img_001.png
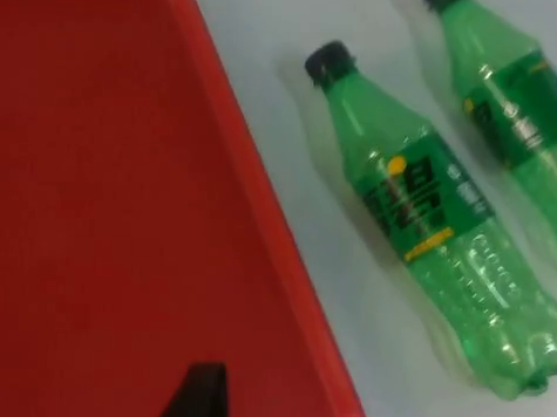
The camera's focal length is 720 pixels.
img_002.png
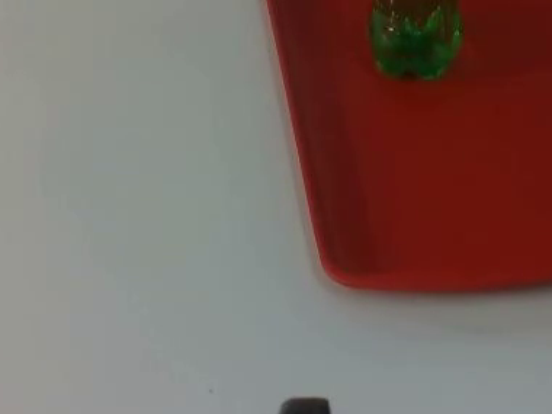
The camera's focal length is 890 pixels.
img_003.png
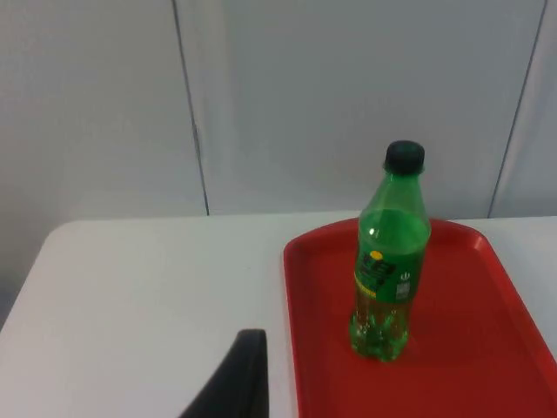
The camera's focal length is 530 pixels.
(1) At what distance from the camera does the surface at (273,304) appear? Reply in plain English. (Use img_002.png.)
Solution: I'd estimate 47.3 centimetres.
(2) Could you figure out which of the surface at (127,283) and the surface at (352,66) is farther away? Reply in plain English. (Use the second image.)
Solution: The surface at (352,66) is more distant.
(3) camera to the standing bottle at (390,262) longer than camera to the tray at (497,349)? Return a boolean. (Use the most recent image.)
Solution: False
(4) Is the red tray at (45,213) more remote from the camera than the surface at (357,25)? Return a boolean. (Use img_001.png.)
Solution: False
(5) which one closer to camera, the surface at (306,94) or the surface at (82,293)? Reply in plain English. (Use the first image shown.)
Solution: The surface at (82,293) is closer to the camera.
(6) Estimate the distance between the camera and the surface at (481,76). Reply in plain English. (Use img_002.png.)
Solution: Estimated at 56.6 centimetres.
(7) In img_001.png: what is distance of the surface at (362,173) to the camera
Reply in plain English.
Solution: Estimated at 42.5 centimetres.
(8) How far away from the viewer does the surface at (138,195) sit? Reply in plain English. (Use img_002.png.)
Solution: Close to 53.3 centimetres.
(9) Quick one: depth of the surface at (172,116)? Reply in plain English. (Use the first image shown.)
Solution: About 42.7 centimetres.
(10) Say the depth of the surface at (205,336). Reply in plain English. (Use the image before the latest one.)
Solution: Depth: 46.6 centimetres.
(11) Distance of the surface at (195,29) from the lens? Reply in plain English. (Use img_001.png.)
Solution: The depth is 44.6 centimetres.
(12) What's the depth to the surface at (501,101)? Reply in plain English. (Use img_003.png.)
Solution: It's about 64.1 centimetres away.
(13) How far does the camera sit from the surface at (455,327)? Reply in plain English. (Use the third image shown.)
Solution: I'd say 57.4 centimetres.
